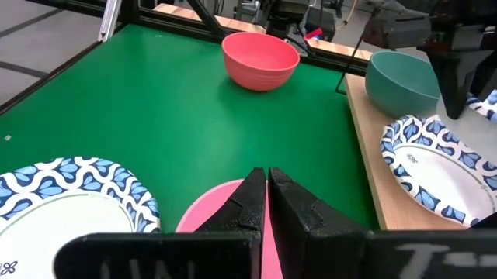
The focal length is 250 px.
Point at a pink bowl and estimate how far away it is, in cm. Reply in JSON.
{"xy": [261, 58], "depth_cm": 54.0}
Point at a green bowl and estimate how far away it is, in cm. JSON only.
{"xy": [402, 89], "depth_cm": 36.7}
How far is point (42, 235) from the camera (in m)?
0.249
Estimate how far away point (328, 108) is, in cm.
49.6
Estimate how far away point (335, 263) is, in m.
0.049
